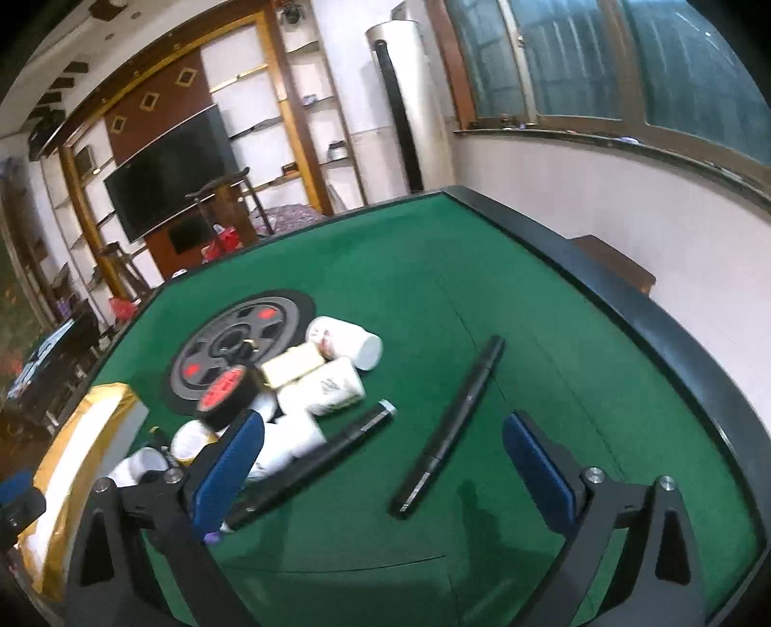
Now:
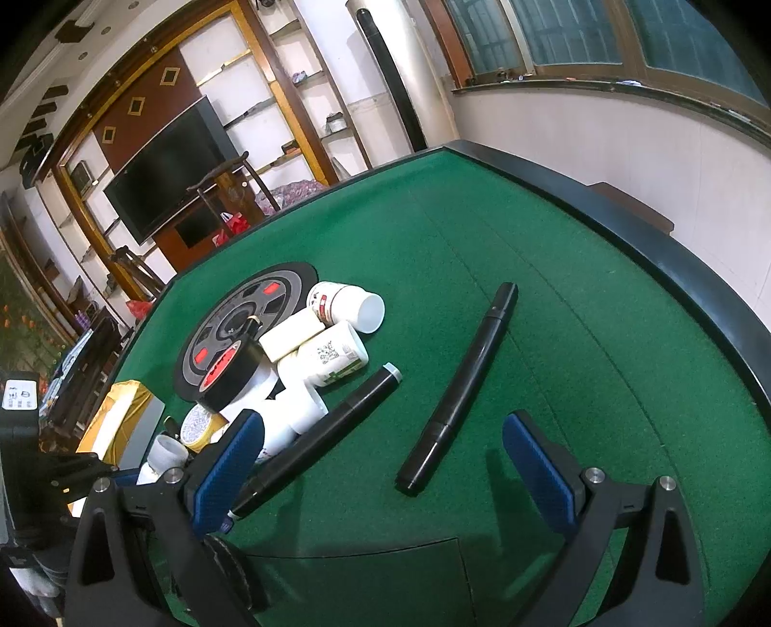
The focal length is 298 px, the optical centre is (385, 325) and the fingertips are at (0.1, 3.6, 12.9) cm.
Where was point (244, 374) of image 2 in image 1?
[246, 398]
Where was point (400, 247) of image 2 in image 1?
[396, 290]
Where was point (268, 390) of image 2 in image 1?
[268, 414]
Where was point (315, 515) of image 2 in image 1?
[305, 533]
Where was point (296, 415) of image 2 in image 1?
[294, 440]
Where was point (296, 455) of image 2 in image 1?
[294, 476]
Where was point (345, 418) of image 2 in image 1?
[343, 446]
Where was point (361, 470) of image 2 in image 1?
[353, 494]
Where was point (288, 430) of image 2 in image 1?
[287, 453]
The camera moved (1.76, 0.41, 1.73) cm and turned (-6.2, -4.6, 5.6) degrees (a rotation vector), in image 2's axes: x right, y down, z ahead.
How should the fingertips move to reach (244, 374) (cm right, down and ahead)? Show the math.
Same point in image 1: (246, 398)
Lens distortion: large, but it mostly cancels out here
Corrected for the turn = (246, 398) rotated by (6.2, 4.6, -5.6) degrees = (283, 374)
Disparity in x = 283 - 244 = 39 px
Pixels from centre = 283 - 385 = -102 px
Depth = (focal length · move right - pixels from centre · move ahead) / disparity = (298 · 1.76 - (-102) · 1.73) / 39 = (524.48 - (-176.46)) / 39 = 700.94 / 39 = 18.0 cm
Right of the camera ≈ -9.4 cm
Down from the camera ≈ 3.2 cm
From the fingertips = (right, down, depth) - fingertips = (-9.4, 3.2, 18.0) - (0.1, 3.6, 12.9) = (-9.5, -0.4, 5.1) cm
If I closed now, would that point be between the fingertips? no
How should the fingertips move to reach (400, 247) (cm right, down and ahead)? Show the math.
Same point in image 1: (396, 290)
Lens distortion: small
Corrected for the turn = (396, 290) rotated by (6.2, 4.6, -5.6) degrees = (415, 254)
Disparity in x = 415 - 400 = 15 px
Pixels from centre = 415 - 385 = 30 px
Depth = (focal length · move right - pixels from centre · move ahead) / disparity = (298 · 1.76 - 30 · 1.73) / 15 = (524.48 - 51.9) / 15 = 472.58 / 15 = 31.5 cm
Right of the camera ≈ 1.6 cm
Down from the camera ≈ -8.5 cm
From the fingertips = (right, down, depth) - fingertips = (1.6, -8.5, 31.5) - (0.1, 3.6, 12.9) = (1.5, -12.1, 18.6) cm
If I closed now, would that point be between the fingertips? no
